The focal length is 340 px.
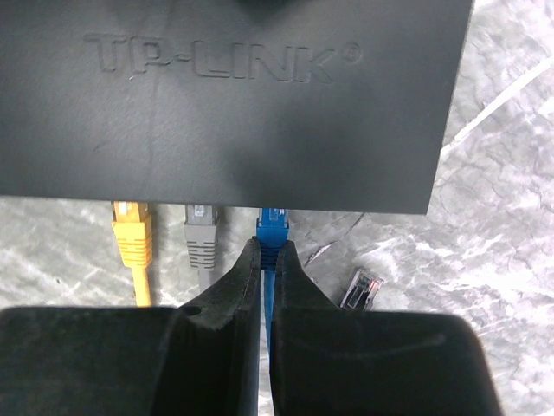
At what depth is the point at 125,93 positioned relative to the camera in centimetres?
10.5

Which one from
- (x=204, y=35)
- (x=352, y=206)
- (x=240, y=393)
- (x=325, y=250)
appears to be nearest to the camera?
(x=240, y=393)

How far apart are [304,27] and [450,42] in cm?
4.6

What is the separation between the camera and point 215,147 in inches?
4.48

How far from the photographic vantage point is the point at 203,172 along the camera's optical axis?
0.117 metres

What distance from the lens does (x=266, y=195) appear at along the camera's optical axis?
12.1 cm

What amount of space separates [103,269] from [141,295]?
2.2 cm

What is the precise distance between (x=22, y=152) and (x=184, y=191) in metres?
0.054

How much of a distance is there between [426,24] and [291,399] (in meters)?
0.112

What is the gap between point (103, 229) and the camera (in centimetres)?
15.1

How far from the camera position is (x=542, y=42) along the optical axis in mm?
131

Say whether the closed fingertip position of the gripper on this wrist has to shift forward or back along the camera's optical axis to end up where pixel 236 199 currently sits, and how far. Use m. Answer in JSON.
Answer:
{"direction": "back", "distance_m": 0.028}

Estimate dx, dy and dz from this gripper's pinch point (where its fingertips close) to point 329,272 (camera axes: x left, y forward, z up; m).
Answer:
(-0.027, 0.014, -0.013)

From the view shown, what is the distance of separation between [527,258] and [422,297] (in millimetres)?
53

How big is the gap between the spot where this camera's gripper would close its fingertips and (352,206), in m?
0.044

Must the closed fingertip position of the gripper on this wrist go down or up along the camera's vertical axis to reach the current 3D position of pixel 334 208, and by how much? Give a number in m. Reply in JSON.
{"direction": "up", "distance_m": 0.018}

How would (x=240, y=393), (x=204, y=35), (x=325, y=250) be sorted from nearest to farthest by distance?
(x=240, y=393) → (x=204, y=35) → (x=325, y=250)

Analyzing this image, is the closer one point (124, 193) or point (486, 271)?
point (124, 193)

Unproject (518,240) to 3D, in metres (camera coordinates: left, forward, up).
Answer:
(-0.112, 0.161, -0.016)

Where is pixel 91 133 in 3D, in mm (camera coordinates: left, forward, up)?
(62, 109, 23)

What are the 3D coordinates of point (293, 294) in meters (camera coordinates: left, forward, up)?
(-0.002, 0.087, -0.022)

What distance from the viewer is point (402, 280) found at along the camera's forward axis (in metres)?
0.166

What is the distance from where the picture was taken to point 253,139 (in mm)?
114

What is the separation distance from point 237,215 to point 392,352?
12.4 centimetres

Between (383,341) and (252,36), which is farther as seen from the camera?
(252,36)

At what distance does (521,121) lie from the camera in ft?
0.464

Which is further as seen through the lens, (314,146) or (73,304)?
(73,304)
